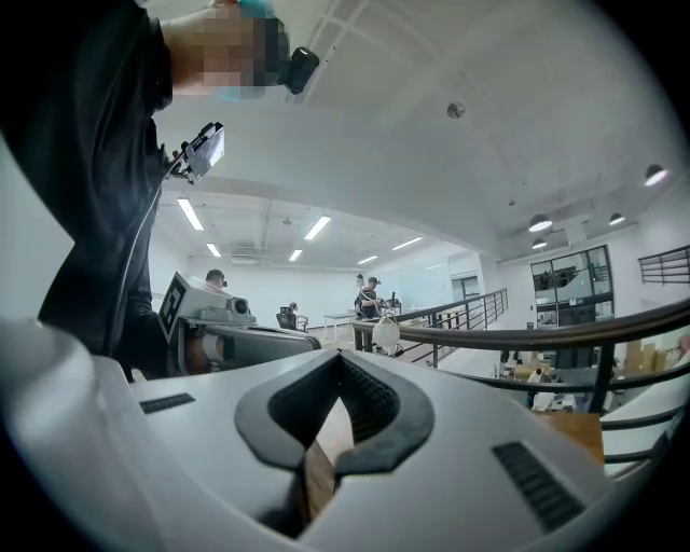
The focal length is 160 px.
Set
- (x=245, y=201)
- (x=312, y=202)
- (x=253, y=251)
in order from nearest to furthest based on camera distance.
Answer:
(x=312, y=202), (x=245, y=201), (x=253, y=251)

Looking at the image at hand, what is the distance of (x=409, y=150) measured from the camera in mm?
2285

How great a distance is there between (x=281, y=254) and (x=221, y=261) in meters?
2.527

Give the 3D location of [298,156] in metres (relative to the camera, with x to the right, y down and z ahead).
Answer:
(-0.437, -1.152, 1.389)

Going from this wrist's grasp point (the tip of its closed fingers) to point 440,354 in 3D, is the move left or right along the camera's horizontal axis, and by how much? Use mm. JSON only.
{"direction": "right", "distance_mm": 1608}

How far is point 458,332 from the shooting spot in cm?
68.9

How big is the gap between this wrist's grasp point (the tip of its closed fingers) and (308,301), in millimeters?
6940

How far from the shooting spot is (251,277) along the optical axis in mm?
6112

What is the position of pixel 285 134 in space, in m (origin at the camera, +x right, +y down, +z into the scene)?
(-0.606, -1.474, 1.368)

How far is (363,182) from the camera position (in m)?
1.727

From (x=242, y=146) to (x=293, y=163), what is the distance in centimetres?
53.4

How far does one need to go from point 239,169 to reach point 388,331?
1.644 m

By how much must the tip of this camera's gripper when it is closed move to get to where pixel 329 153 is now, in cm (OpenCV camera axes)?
(-13.5, -137.5, 146.2)

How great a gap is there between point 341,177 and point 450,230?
86.69 inches

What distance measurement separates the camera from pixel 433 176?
2.553 m

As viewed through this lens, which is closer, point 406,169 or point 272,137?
point 272,137

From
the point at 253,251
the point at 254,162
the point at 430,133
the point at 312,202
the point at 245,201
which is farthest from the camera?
the point at 253,251

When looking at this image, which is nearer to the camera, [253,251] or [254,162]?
[254,162]

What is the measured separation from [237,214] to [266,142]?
10.290ft

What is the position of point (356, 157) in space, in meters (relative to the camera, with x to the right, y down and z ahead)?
(0.172, -1.398, 1.738)

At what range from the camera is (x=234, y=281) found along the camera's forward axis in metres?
5.817

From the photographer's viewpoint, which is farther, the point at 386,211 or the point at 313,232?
the point at 313,232

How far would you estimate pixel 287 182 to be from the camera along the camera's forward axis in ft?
4.256

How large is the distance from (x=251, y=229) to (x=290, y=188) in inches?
159.88

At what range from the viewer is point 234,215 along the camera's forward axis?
3.694 m

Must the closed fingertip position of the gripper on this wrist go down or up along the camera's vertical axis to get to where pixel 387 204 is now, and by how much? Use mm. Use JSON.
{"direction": "up", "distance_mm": 888}

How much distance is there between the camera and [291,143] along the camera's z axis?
1.382m
